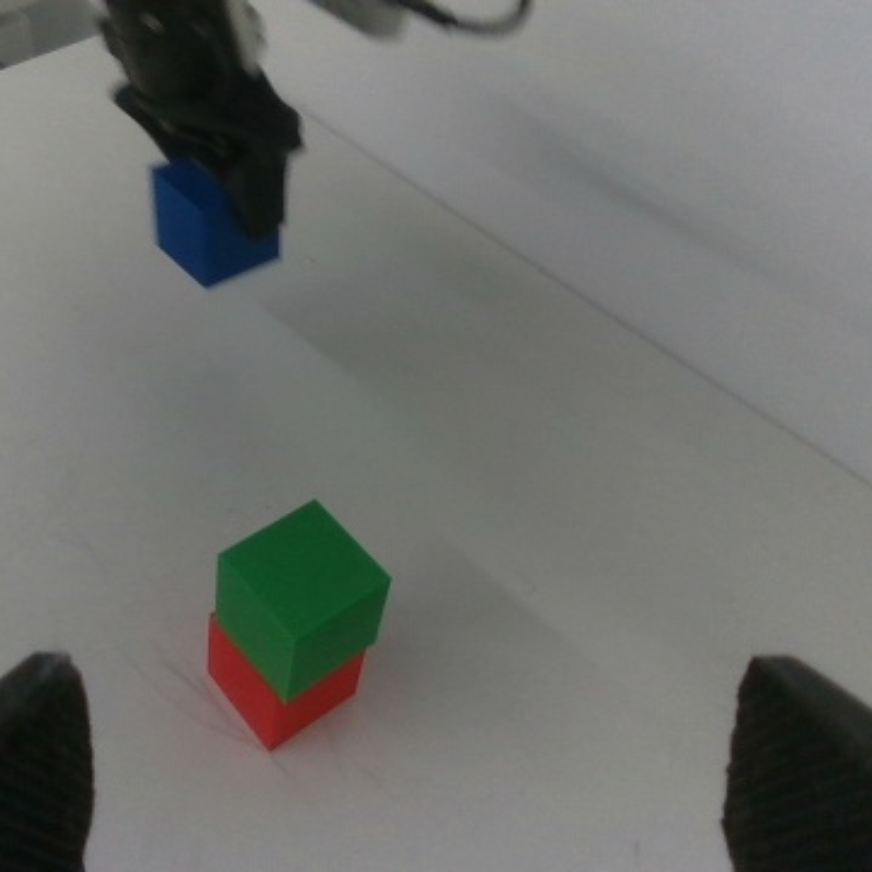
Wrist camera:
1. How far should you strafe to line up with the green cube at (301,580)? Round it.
left 0.03 m
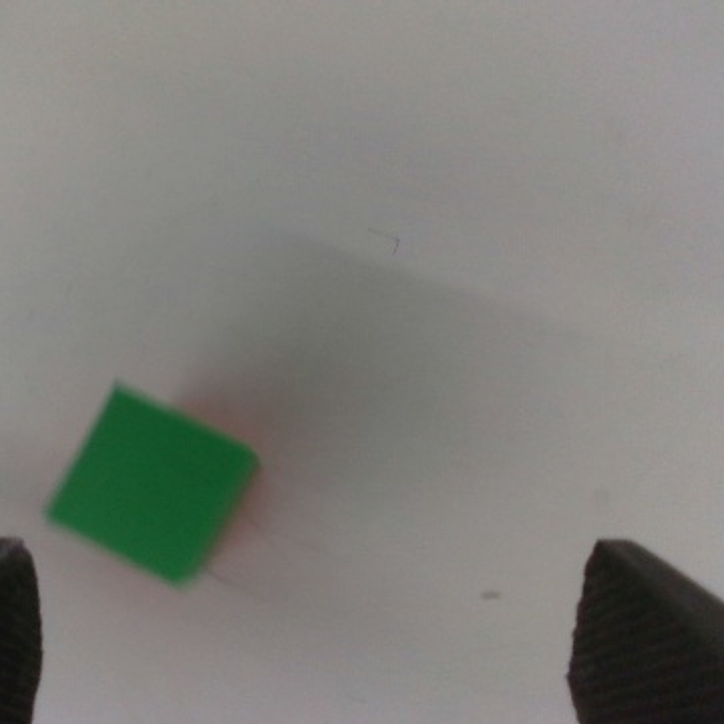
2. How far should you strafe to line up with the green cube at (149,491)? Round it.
left 0.04 m
